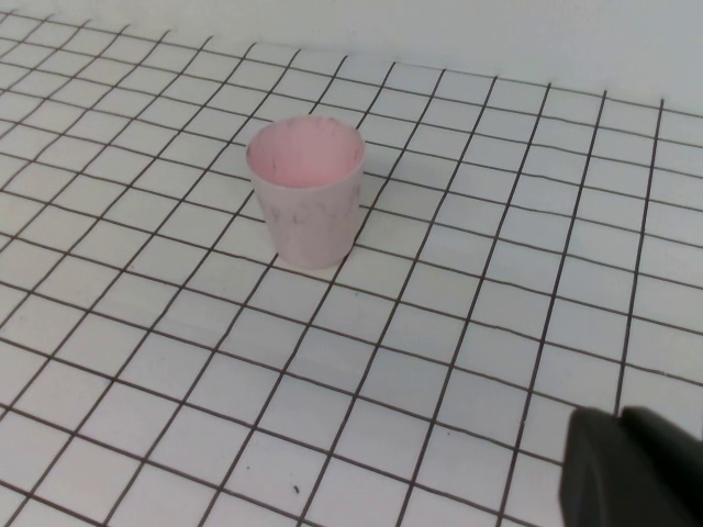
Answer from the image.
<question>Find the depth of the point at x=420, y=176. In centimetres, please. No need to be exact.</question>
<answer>55 cm.</answer>
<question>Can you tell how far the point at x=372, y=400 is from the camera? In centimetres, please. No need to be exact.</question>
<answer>41 cm.</answer>
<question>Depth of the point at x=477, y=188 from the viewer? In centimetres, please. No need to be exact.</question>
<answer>54 cm.</answer>
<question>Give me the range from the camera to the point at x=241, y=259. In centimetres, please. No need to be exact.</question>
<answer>49 cm.</answer>
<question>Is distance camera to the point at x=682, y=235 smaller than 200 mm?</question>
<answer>Nope.</answer>
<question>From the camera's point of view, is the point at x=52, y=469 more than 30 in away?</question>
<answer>Nope.</answer>
